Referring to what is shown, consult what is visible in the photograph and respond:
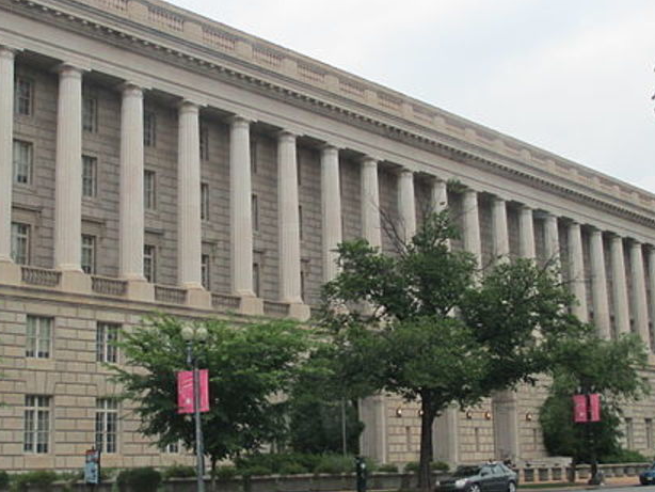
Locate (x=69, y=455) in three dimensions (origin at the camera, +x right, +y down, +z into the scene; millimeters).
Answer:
(-10351, 8400, 41612)

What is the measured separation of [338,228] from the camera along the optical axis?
57.8m

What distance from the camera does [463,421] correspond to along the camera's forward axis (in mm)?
63758

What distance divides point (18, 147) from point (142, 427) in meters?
14.5

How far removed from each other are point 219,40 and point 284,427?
23036mm

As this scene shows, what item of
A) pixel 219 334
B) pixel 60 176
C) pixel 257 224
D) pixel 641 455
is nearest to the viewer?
pixel 219 334

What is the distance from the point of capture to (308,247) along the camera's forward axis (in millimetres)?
58521

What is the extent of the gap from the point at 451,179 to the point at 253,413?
33484 millimetres

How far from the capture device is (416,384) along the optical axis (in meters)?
40.4

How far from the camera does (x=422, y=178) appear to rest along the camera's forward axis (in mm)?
66039

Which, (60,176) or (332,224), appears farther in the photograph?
(332,224)

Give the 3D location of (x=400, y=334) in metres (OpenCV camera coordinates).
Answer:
(2.79, 3.39, 40.20)

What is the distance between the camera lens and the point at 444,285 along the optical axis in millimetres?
44296

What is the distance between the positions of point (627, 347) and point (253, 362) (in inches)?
957

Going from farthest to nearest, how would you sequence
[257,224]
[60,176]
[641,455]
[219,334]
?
[641,455], [257,224], [60,176], [219,334]

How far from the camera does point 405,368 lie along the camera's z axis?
3998 centimetres

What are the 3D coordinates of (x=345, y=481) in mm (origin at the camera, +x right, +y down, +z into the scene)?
(778, 10467, 46415)

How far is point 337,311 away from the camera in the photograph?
47.1m

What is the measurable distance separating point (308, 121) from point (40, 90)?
1569 cm

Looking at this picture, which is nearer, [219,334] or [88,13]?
[219,334]

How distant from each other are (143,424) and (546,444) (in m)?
36.2

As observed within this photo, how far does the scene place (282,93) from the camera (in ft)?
182
